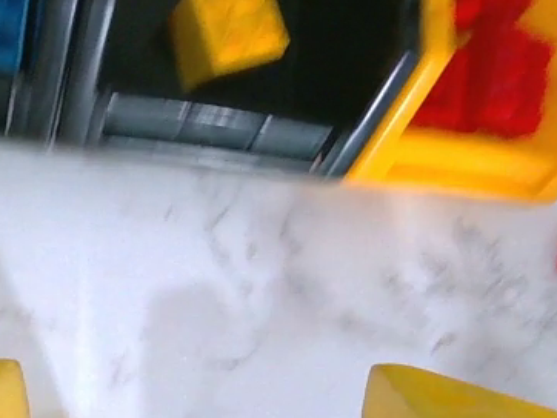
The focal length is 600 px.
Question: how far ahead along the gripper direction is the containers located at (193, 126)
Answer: Approximately 140 mm.

